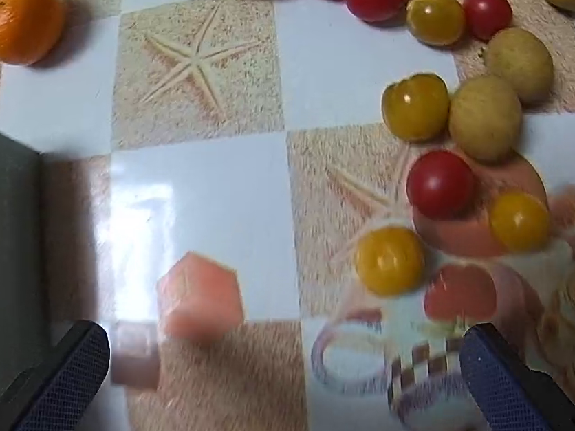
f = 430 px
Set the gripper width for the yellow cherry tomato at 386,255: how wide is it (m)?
I'd say 0.021 m.
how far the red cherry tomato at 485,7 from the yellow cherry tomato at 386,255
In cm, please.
About 9.8 cm apart.
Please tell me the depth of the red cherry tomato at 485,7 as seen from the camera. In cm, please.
Looks like 13.1 cm.
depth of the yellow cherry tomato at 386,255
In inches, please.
Its depth is about 4.8 in.
